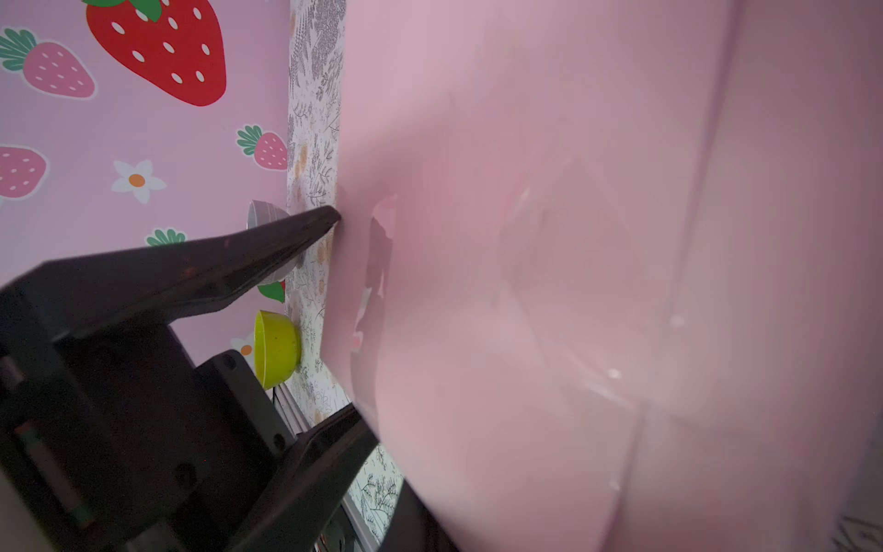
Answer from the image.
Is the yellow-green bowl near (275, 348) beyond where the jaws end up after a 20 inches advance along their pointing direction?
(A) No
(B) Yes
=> A
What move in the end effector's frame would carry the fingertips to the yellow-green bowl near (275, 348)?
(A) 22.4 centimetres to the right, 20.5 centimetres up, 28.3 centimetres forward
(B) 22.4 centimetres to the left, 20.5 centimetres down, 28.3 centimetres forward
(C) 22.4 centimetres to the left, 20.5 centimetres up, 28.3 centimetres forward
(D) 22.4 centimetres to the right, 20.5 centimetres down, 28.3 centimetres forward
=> B
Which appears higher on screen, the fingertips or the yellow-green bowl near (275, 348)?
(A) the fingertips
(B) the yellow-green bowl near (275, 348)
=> B
